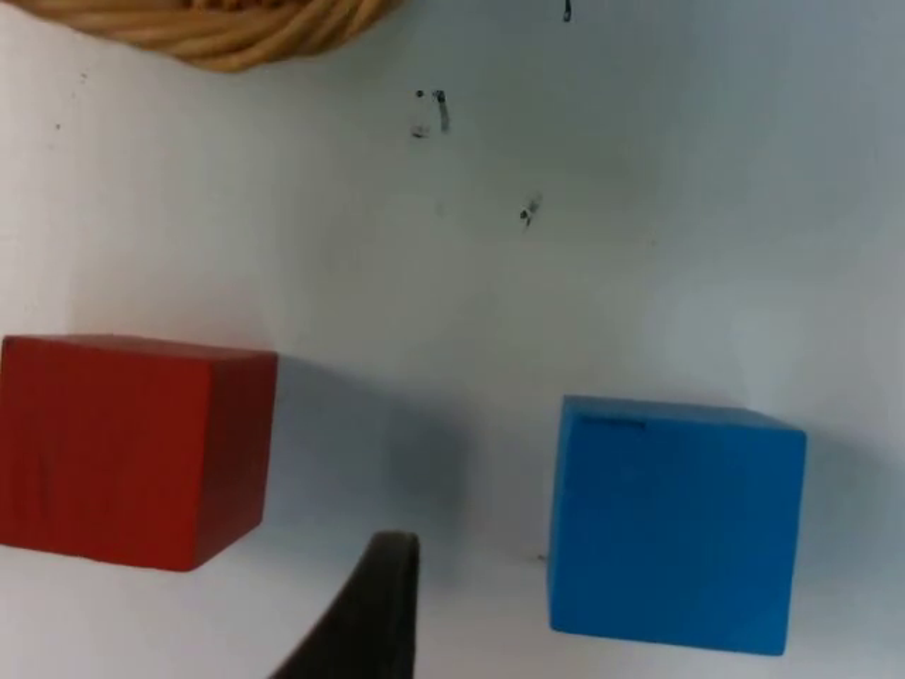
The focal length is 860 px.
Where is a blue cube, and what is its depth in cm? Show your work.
Pixel: (678, 528)
Edges: (554, 513), (797, 536)
Span in pixels = sqrt((797 - 554)^2 + (536 - 513)^2) = 244 px
Physical span ≈ 5.0 cm
Distance = focal length * physical span / span in pixels = 860 * 5.0 / 244 = 17.6 cm
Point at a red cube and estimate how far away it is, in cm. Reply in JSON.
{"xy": [135, 446], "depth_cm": 19.3}
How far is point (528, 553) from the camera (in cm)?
23.6
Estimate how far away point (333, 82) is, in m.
0.237
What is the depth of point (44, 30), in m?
0.245
